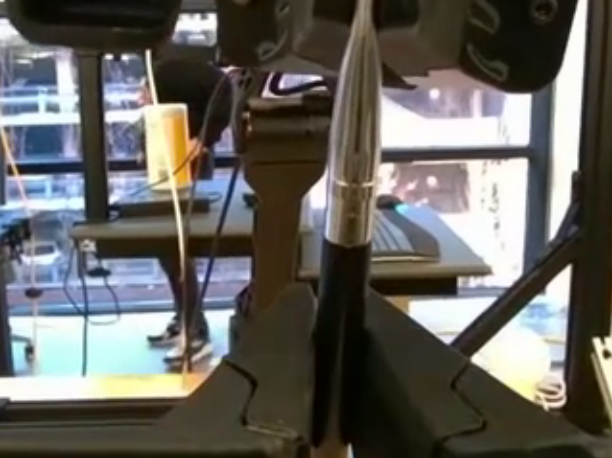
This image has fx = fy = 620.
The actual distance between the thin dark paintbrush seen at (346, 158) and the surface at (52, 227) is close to 3378 mm.
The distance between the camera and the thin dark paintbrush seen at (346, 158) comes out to 77 mm.
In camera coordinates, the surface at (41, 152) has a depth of 3237 mm.
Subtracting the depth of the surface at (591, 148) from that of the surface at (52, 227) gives 2517 mm.
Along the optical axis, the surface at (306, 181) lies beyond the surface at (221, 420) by 463 mm.
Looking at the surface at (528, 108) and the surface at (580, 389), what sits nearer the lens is the surface at (580, 389).
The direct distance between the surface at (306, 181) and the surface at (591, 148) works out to 330 mm.
